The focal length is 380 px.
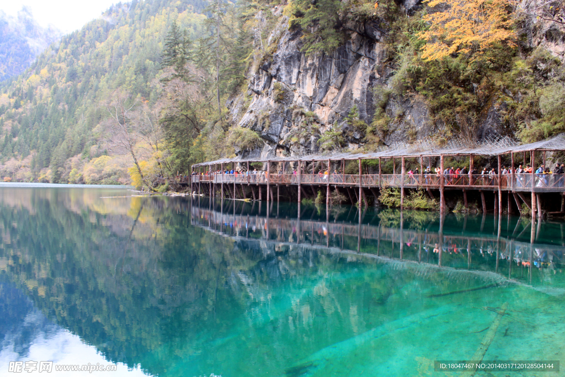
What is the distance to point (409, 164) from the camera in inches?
1265

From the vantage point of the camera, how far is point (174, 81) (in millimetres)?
54094

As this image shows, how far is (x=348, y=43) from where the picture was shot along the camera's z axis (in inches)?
1550

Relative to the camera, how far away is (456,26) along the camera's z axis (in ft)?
95.6

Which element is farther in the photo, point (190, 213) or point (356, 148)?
point (356, 148)

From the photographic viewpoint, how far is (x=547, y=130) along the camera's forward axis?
2238cm

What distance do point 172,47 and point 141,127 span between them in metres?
12.8

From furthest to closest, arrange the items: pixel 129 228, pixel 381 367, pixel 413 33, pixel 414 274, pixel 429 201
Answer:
1. pixel 413 33
2. pixel 429 201
3. pixel 129 228
4. pixel 414 274
5. pixel 381 367

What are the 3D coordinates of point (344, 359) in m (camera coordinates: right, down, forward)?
(1.20, 3.29, 7.32)

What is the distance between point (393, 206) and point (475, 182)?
7.79 meters

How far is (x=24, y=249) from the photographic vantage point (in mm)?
17031

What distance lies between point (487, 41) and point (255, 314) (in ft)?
90.9

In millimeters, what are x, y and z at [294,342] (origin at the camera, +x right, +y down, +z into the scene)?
(253, 3289, 8094)

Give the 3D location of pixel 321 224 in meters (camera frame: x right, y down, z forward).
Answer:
(2.48, 2.28, 24.11)

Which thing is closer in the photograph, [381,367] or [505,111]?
[381,367]

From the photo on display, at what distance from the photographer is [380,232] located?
20.6 metres

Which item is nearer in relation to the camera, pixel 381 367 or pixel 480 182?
pixel 381 367

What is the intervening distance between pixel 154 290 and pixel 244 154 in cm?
3282

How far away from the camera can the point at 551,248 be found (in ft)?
50.5

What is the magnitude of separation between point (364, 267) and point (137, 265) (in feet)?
27.7

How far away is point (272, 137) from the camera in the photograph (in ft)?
140

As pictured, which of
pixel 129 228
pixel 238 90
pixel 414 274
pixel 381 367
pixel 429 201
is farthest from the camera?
pixel 238 90

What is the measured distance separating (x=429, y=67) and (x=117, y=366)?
104ft
